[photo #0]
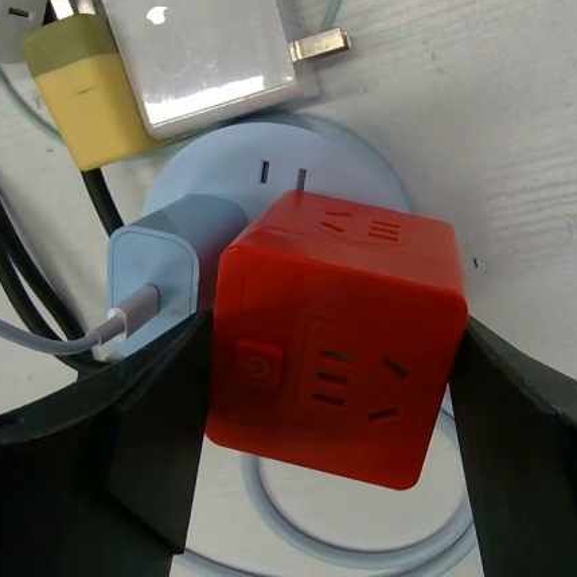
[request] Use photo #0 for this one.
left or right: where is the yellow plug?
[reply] left
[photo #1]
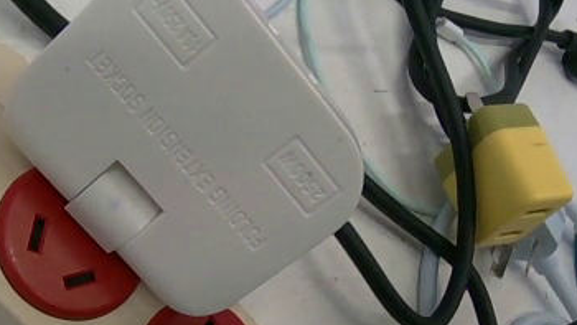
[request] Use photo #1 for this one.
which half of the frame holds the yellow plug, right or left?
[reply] right
